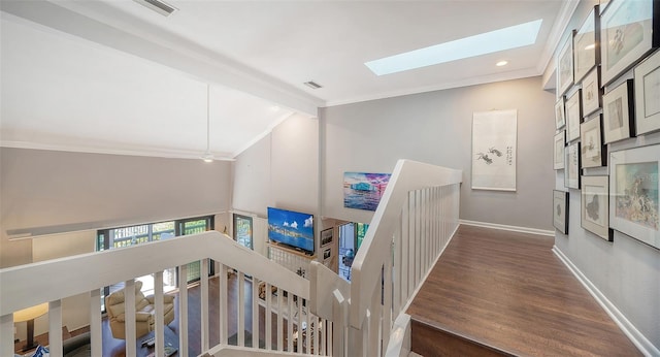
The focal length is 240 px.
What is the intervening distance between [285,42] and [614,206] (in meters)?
3.16

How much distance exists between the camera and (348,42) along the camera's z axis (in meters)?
2.86

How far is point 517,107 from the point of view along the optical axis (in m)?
3.47

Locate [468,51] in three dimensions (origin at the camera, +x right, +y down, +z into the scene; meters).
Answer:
(1.85, -1.70, 3.17)

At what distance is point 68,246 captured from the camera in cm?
518

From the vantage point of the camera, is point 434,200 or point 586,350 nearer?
point 586,350

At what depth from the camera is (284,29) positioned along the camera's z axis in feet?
8.54

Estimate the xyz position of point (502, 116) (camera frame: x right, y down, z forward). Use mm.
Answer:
(2578, -931, 3549)

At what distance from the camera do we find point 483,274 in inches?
74.4

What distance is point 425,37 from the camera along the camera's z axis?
272cm

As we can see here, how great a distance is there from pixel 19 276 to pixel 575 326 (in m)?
2.34

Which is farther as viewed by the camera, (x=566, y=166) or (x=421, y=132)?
(x=421, y=132)

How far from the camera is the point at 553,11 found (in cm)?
226

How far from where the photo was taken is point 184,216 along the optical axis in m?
6.68

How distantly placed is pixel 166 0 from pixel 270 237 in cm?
524

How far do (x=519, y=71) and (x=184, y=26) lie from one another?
436 cm

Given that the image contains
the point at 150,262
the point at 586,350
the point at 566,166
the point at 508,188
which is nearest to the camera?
the point at 150,262

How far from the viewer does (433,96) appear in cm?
411

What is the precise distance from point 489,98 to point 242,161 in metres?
6.39

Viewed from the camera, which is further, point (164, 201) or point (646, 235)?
point (164, 201)

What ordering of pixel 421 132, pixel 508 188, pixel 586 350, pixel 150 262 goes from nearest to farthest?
pixel 150 262 → pixel 586 350 → pixel 508 188 → pixel 421 132

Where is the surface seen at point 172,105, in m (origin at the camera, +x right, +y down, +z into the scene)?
(-2.98, -1.38, 4.50)

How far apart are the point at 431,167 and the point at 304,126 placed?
450 cm
